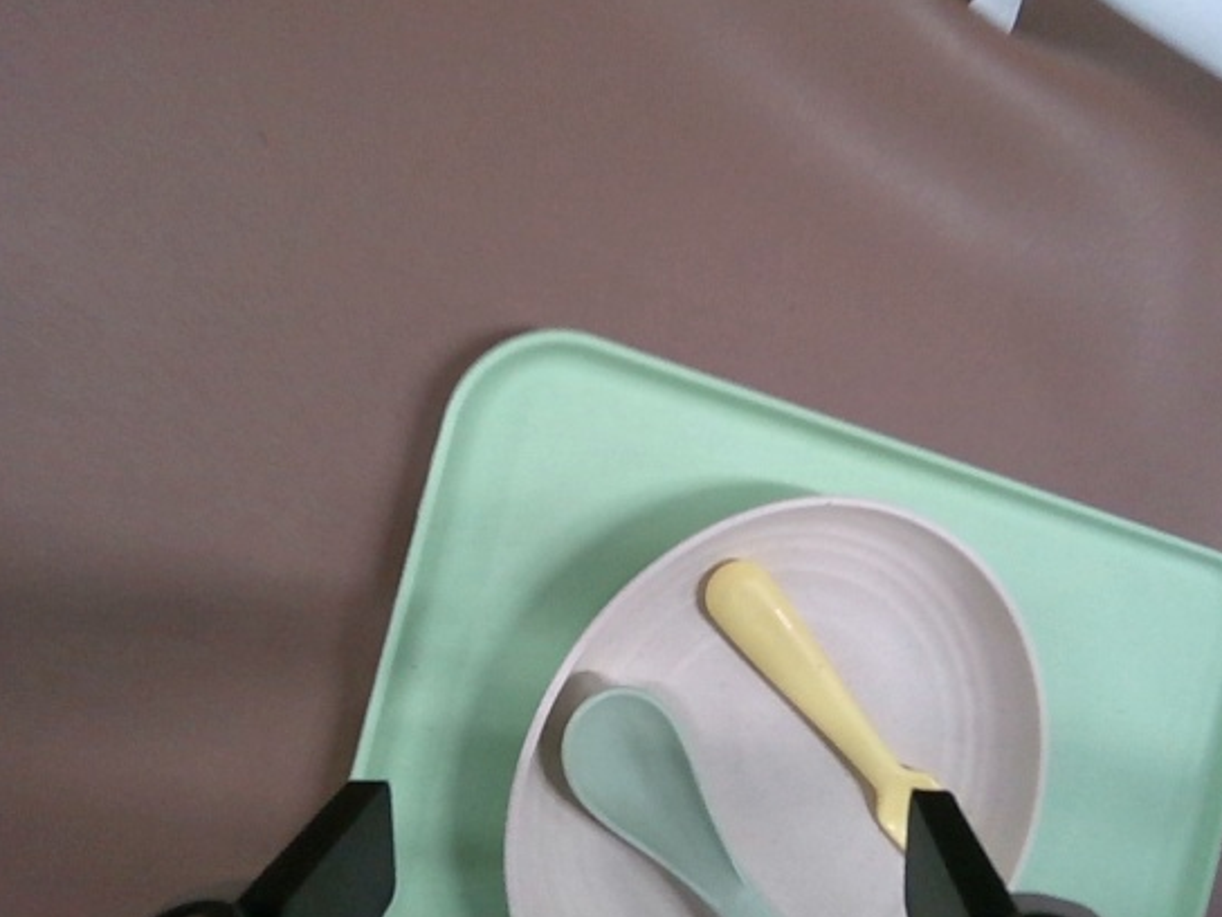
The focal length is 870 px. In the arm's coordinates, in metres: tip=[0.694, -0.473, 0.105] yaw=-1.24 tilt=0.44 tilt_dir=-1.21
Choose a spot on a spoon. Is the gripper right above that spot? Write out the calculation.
Spoon: at (625, 758)
Going straight down, the gripper lands at: (539, 715)
Offset right in the image ≈ 0.024 m
Offset up in the image ≈ -0.016 m
Image right, in the arm's axes = (cos(yaw), sin(yaw)) = (cos(-1.24), sin(-1.24)) = (0.325, -0.946)
Image up, in the arm's axes = (-sin(yaw), cos(yaw)) = (0.946, 0.325)
Move = offset right · image right + offset up · image up = 0.024 · (0.325, -0.946) + (-0.016) · (0.946, 0.325) = (-0.007, -0.028) m
New position = tip + move = (0.694, -0.473) + (-0.007, -0.028) = (0.687, -0.501) m
Distance to move = √((-0.007)² + (-0.028)²) = 0.029 m
Lined up (within 0.02 m)? 0.029 ≥ 0.02, so no
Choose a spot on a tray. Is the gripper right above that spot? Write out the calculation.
Tray: at (587, 452)
Going straight down, the gripper lands at: (539, 715)
Offset right in the image ≈ 0.022 m
Offset up in the image ≈ 0.072 m
Image right, in the arm's axes = (cos(yaw), sin(yaw)) = (cos(-1.24), sin(-1.24)) = (0.325, -0.946)
Image up, in the arm's axes = (-sin(yaw), cos(yaw)) = (0.946, 0.325)
Move = offset right · image right + offset up · image up = 0.022 · (0.325, -0.946) + 0.072 · (0.946, 0.325) = (0.075, 0.003) m
New position = tip + move = (0.694, -0.473) + (0.075, 0.003) = (0.769, -0.470) m
Distance to move = √(0.075² + 0.003²) = 0.075 m
Lined up (within 0.02 m)? 0.075 ≥ 0.02, so no
